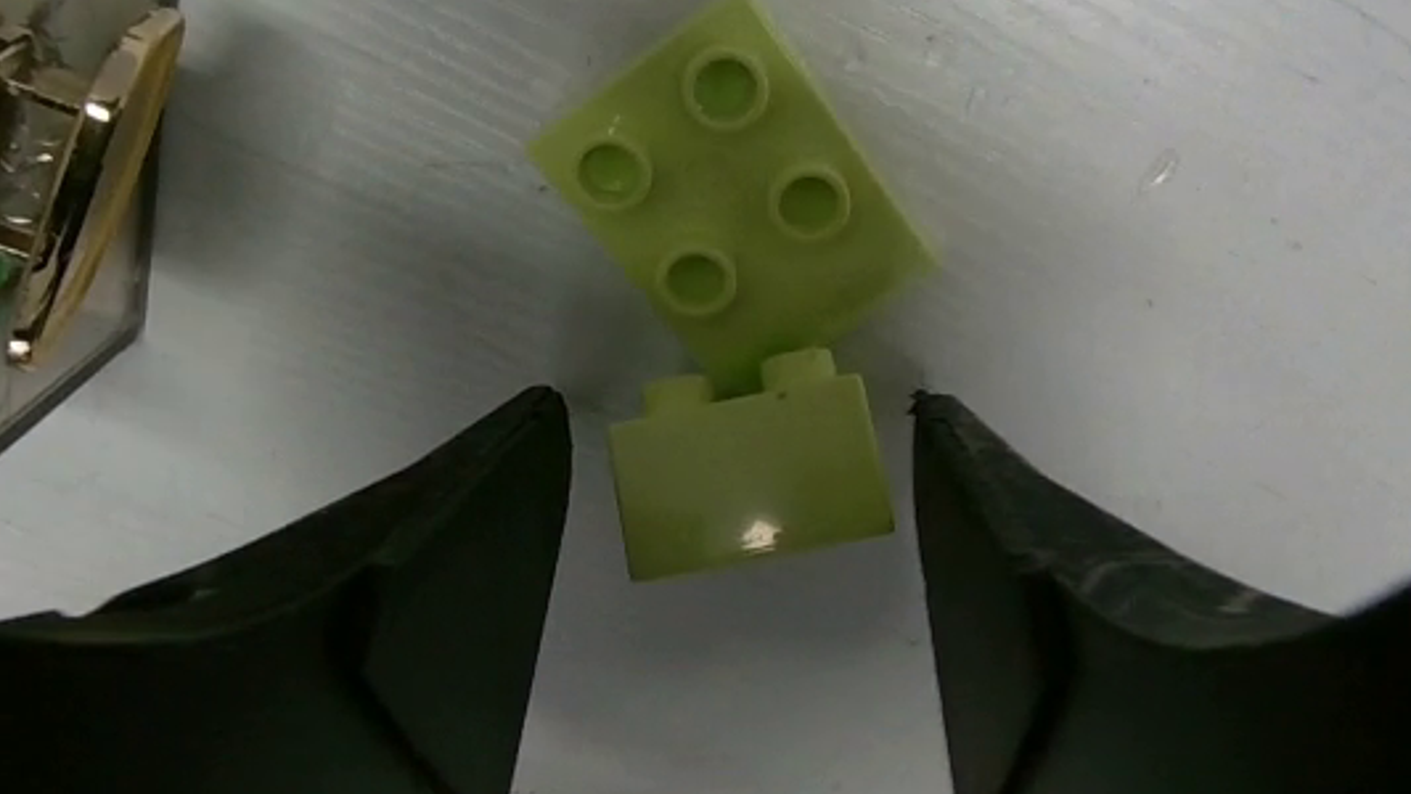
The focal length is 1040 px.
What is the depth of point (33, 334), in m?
0.10
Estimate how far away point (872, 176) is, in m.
0.12
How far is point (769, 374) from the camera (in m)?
0.13
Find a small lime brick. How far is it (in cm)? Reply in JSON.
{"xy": [755, 475], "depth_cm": 12.2}
